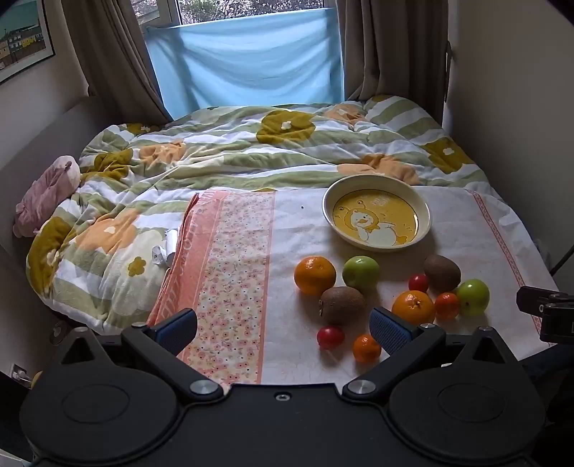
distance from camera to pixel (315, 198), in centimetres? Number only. 53.4
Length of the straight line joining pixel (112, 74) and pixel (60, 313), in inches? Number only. 54.7
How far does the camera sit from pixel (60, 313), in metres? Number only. 0.627
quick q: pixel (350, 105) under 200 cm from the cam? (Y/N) Y
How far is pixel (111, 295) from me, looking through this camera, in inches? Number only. 27.1
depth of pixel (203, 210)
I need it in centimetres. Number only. 54.4
